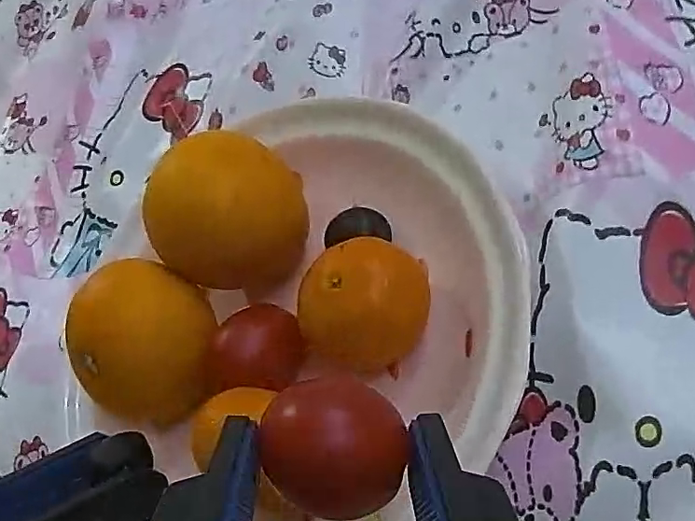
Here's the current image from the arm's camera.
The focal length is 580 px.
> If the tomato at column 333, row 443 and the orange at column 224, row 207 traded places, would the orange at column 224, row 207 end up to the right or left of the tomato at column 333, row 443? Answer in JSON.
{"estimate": "right"}
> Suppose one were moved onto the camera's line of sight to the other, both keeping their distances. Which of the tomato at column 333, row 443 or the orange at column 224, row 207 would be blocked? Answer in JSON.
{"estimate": "the orange"}
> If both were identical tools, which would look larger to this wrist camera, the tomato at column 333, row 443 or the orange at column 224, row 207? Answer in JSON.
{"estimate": "the tomato"}
